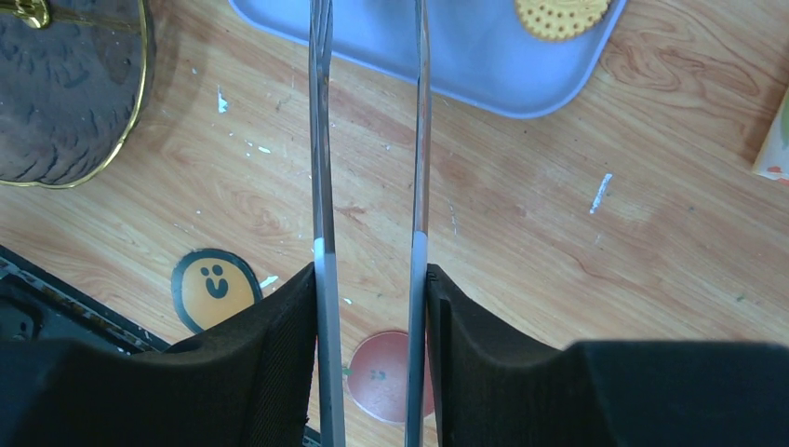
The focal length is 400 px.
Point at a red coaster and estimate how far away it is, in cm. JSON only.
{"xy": [379, 362], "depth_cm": 31.5}
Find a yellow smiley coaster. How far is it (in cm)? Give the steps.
Pixel: (554, 19)
Edge pixels: (520, 20), (599, 20)
Size in the image = 599 - 520 = 79 px
Actual size ~ 3.9 cm
Distance from the camera = focal length * actual size / size in the image = 400 * 3.9 / 79 = 19.7 cm
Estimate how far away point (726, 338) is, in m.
0.25
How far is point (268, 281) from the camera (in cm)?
31.4
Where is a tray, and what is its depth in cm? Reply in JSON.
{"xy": [516, 74], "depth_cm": 22.6}
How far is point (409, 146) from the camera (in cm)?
25.6
